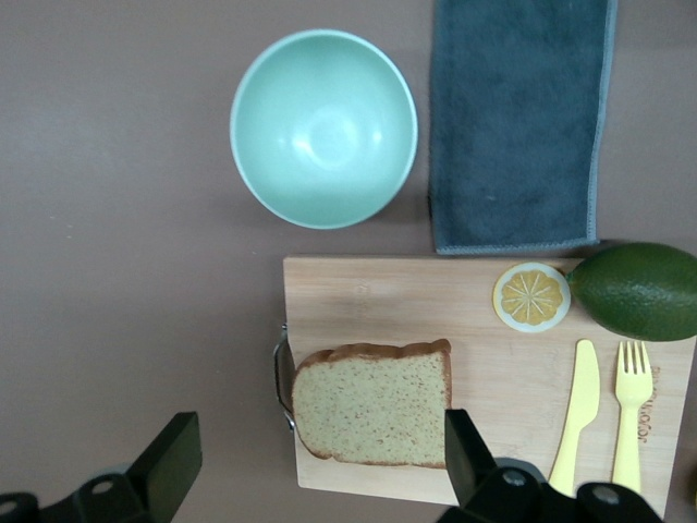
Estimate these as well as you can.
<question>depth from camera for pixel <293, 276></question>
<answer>Measured from the camera, pixel <293, 276> is 36.9 cm away.</answer>
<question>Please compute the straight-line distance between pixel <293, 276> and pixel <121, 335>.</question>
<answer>The actual distance between pixel <293, 276> and pixel <121, 335> is close to 20.4 cm.</answer>
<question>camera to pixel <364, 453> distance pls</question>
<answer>Pixel <364, 453> sits 38.2 cm from the camera.</answer>
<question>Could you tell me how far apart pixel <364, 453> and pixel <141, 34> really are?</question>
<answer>The estimated distance from pixel <141, 34> to pixel <364, 453> is 41.3 cm.</answer>
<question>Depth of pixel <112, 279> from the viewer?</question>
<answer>The distance between the lens and pixel <112, 279> is 41.5 cm.</answer>
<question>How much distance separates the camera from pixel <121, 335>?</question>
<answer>Pixel <121, 335> lies at roughly 42.9 cm from the camera.</answer>
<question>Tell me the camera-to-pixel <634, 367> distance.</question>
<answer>Along the camera's viewing axis, pixel <634, 367> is 33.0 cm out.</answer>
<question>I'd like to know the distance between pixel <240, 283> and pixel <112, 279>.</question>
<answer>Going straight from pixel <240, 283> to pixel <112, 279> covers 13.5 cm.</answer>
